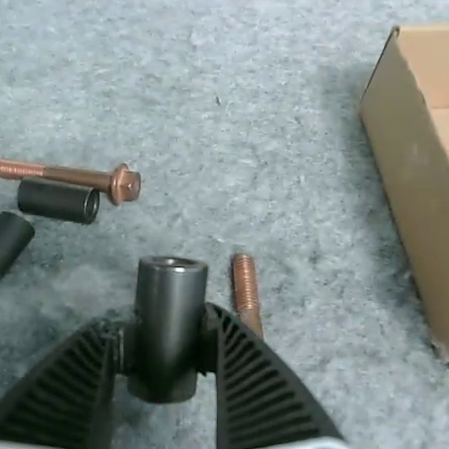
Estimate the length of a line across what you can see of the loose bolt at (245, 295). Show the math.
Physical size: about 1.0 cm
Edges: (233, 297), (257, 294)
Size in the image = sqrt((257 - 233)^2 + (297 - 294)^2) = 24 px
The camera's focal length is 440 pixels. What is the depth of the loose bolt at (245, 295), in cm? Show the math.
Depth = focal length * physical size / size in the image = 440 * 1.0 / 24 = 18.3 cm
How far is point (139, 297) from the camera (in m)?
0.124
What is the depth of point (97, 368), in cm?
10.1
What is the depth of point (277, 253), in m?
0.203
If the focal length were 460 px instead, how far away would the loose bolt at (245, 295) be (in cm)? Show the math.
Depth = focal length * physical size / size in the image = 460 * 1.0 / 24 = 19.2 cm
